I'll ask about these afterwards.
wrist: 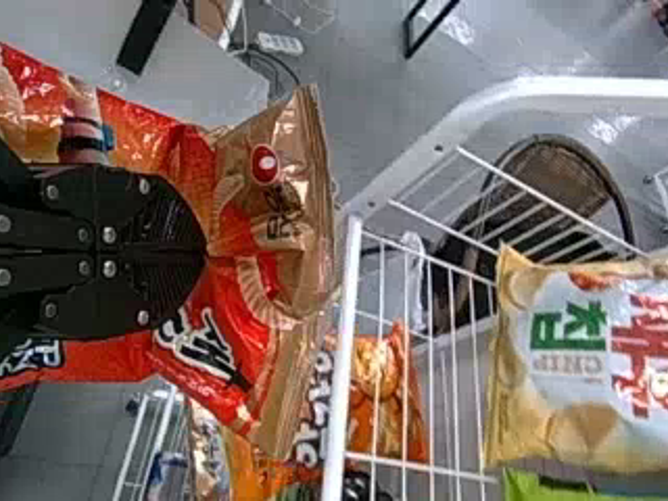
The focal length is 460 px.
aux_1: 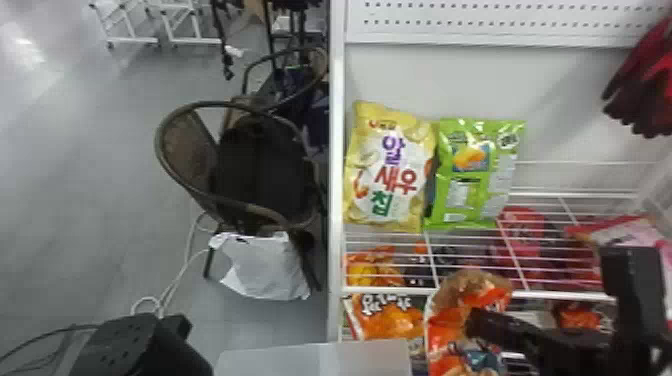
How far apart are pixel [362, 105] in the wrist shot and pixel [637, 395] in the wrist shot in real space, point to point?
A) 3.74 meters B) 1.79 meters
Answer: B
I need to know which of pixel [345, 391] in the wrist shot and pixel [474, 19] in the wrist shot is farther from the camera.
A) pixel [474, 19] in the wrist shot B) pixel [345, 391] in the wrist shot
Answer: A
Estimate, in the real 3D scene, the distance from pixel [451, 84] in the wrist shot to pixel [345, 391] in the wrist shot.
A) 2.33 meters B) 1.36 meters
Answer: A
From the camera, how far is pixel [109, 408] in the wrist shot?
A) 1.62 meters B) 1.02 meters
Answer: B
